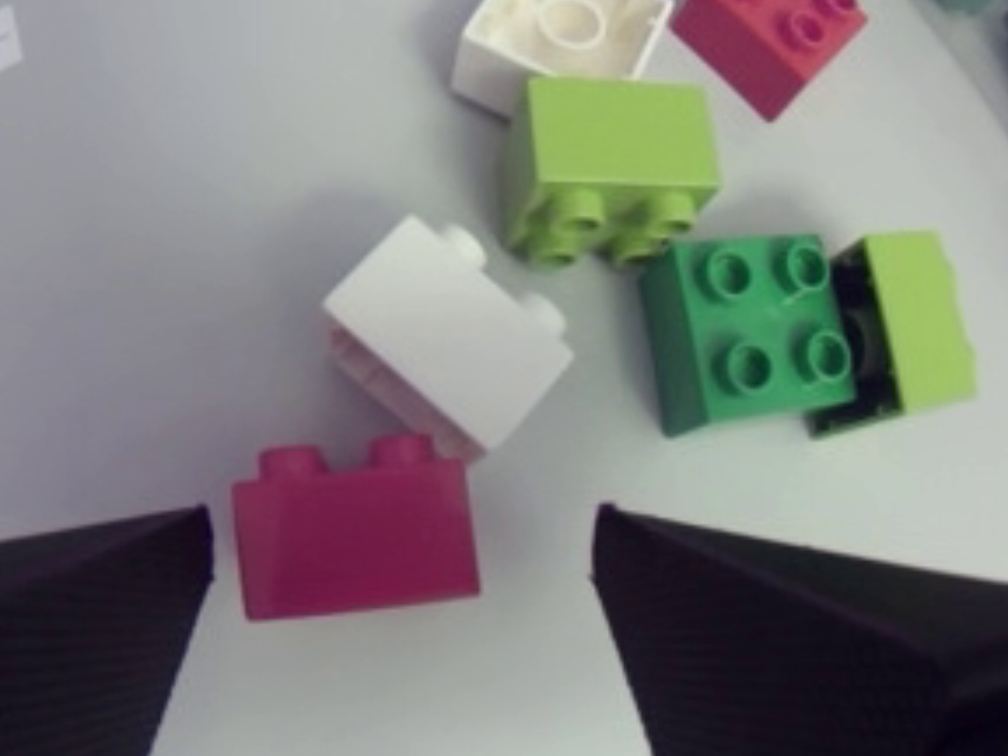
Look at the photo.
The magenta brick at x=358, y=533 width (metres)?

about 0.019 metres

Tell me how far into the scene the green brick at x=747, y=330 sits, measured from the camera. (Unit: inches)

about 5.0 inches

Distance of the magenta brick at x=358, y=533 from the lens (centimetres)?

about 10.2 centimetres

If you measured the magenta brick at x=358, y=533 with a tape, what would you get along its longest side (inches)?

about 1.2 inches

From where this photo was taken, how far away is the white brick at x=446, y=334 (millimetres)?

about 111 millimetres

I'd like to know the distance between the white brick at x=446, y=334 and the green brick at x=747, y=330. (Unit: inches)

about 2.1 inches

